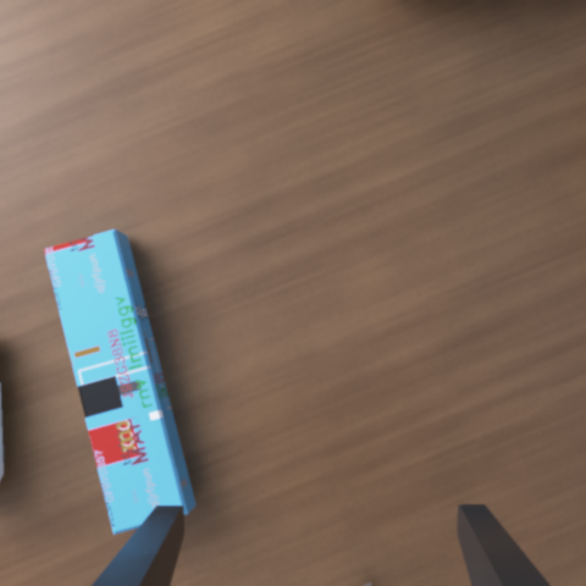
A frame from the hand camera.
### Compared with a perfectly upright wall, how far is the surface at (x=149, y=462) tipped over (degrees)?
~90°

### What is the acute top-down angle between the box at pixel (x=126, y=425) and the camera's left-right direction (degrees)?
~75°

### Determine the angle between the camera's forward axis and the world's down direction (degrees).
~7°

